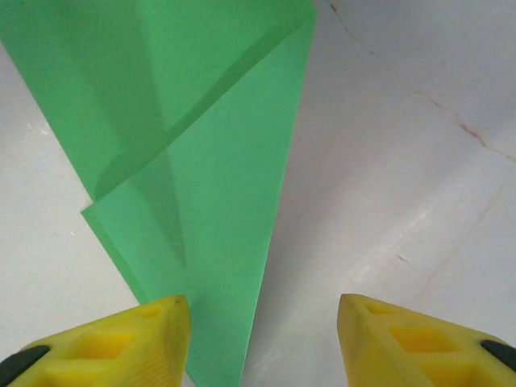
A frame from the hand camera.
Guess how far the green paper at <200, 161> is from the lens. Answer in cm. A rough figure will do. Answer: around 12 cm
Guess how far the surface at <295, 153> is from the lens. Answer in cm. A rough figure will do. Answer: around 12 cm
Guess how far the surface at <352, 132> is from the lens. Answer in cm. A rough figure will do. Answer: around 13 cm
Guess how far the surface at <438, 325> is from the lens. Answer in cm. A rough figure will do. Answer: around 7 cm
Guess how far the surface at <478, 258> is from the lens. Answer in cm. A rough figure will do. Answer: around 13 cm
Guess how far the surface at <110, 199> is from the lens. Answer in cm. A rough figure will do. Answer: around 12 cm
